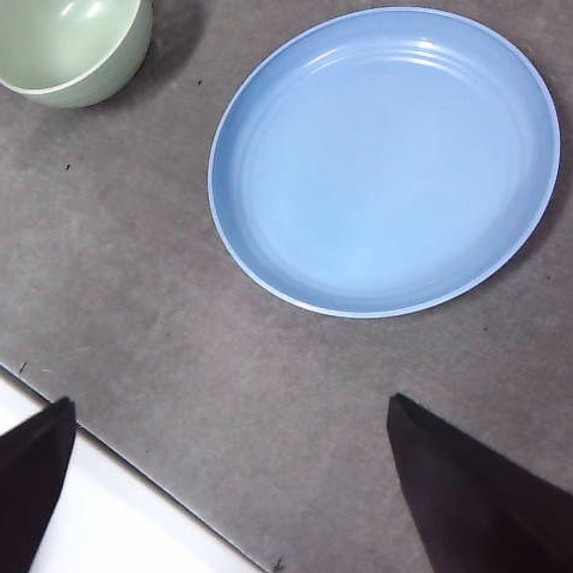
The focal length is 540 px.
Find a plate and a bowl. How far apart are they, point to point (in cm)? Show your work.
Plate: pixel (383, 161), depth ≈ 33.5 cm
Bowl: pixel (69, 49), depth ≈ 45.7 cm
Gap in the image plane ≈ 26.1 cm
Depth gap = 45.7 - 33.5 = 12.2 cm
Total distance = √(gap in the image plane² + depth gap²) = √(26.1² + 12.2²) = 28.8 cm
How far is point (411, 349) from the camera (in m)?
0.305
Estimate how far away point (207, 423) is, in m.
0.332
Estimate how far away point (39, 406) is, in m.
0.373
